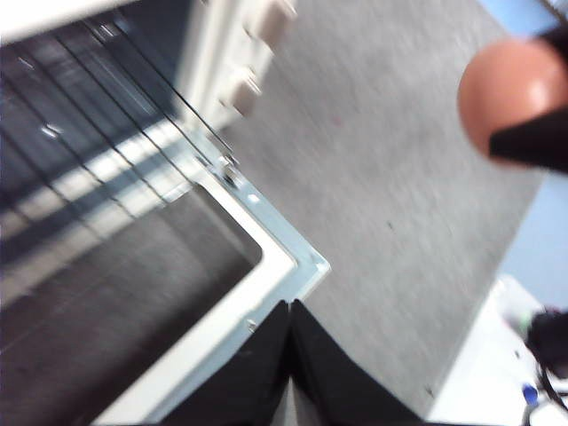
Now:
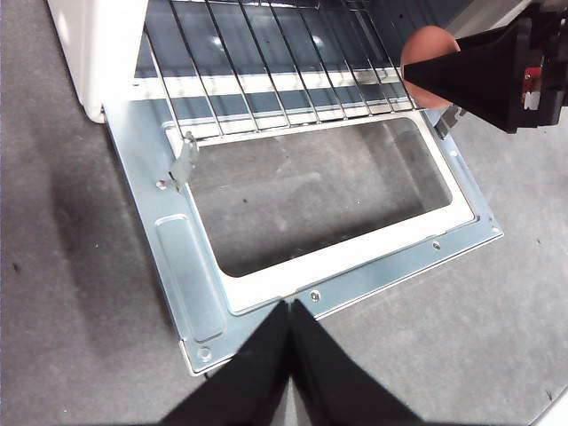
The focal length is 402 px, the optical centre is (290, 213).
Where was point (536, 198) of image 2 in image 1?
[379, 179]
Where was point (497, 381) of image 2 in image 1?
hidden
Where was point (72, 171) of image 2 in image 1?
out of view
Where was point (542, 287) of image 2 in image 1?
[401, 277]
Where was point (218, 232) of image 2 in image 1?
out of view
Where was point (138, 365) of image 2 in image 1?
out of view
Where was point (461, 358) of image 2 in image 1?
hidden
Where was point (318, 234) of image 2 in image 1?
[125, 360]
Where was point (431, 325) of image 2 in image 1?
hidden
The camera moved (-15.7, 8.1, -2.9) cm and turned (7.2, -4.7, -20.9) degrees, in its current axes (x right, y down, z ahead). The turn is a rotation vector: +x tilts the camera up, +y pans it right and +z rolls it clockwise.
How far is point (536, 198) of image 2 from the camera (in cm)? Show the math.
In image 1: (379, 179)
Lens distortion: small
Without the rotation = (379, 179) rotated by (-7.2, 4.7, 20.9) degrees = (411, 269)
Shift in x = 411 - 536 = -125 px
Pixels from centre = 411 - 290 = 121 px
Depth = (focal length * move right - pixels from centre * move ahead) / shift = (402 * (-15.7) - 121 * (-2.9)) / (-125) = (-6311.4 - (-350.9)) / (-125) = -5960.5 / (-125) = 47.7 cm
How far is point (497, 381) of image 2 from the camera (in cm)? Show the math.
In image 1: hidden, so can't triangulate
Estimated depth ~ 34.9 cm
